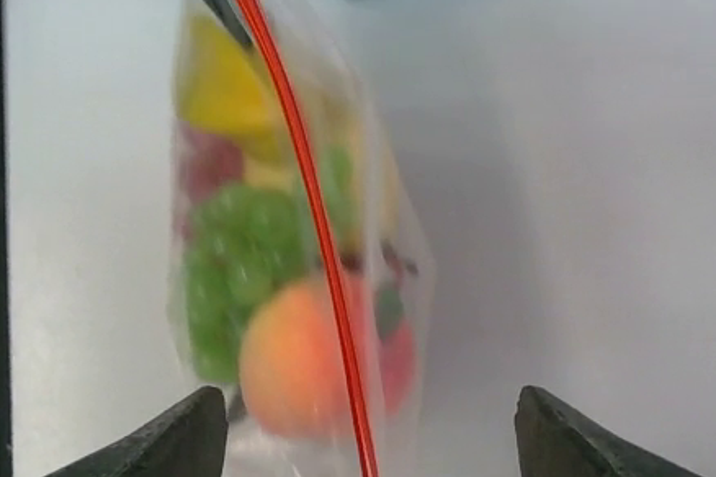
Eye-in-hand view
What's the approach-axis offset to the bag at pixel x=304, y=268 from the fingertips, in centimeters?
9.9 centimeters
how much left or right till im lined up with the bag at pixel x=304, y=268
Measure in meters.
left: 0.027 meters
